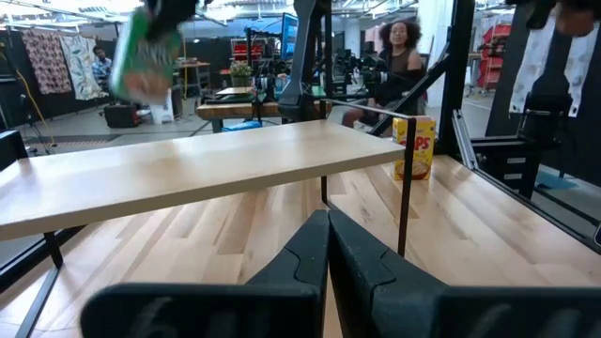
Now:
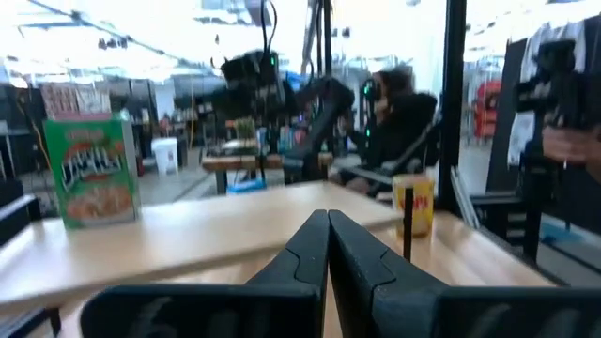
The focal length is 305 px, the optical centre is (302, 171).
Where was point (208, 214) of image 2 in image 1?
[202, 149]
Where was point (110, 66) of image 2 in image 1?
[93, 7]
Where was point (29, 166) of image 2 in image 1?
[21, 118]
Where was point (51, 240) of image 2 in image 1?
[39, 174]
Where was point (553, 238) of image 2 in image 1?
[546, 185]
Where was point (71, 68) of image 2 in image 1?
[50, 9]
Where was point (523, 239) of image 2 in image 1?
[520, 182]
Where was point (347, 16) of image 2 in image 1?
out of view
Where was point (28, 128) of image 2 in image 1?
[13, 75]
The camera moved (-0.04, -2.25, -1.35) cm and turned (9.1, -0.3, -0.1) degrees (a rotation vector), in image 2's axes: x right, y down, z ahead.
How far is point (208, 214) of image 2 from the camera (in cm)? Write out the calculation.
In image 1: (202, 149)
Lens distortion: small
Corrected for the turn = (202, 149) rotated by (-9.1, 0.3, 0.1) degrees = (204, 197)
Shift in y = 197 − 214 = -17 px
Pixels from centre = 197 − 171 = 26 px
Depth = (focal length × move down − pixels from centre × move ahead) / shift = (305 × (-2.25) − 26 × (-1.35)) / (-17) = (-686.25 − (-35.1)) / (-17) = -651.15 / (-17) = 38.3 cm
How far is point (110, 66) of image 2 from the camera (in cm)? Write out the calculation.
In image 1: (93, 7)
Lens distortion: small
Corrected for the turn = (93, 7) rotated by (-9.1, 0.3, 0.1) degrees = (110, 65)
Shift in y = 65 − 66 = -1 px, too small to triangulate
Depth ≈ 464.4 cm
